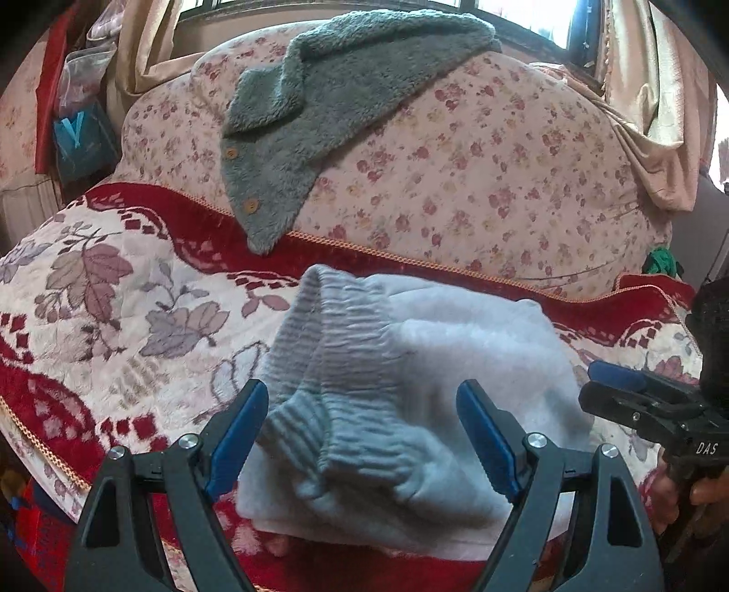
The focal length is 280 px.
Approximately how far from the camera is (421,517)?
0.352ft

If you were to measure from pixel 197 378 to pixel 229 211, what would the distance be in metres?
0.339

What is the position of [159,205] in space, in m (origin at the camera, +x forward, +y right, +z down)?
(0.410, -0.392, -0.195)

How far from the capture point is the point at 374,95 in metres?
0.403

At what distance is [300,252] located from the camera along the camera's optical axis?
48.2 cm

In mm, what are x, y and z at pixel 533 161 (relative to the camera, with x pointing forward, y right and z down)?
(461, 369, -311)

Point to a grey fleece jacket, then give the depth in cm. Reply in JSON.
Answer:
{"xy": [319, 114], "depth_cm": 41.0}

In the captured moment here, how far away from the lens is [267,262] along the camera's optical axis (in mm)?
471

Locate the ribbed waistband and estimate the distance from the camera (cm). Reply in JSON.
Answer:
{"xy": [336, 364], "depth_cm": 14.5}

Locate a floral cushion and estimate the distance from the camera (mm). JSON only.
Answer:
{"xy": [478, 172], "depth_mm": 469}

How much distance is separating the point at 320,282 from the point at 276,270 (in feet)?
1.100

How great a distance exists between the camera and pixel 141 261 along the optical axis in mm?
339

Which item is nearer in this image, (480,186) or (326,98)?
(326,98)

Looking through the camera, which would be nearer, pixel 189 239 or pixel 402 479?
pixel 402 479

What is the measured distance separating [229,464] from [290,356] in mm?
94

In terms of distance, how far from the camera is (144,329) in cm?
30.1

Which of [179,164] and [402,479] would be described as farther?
[179,164]

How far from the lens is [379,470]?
110 mm

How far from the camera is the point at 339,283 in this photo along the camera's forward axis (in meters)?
0.165

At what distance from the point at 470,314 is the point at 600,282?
60.2cm
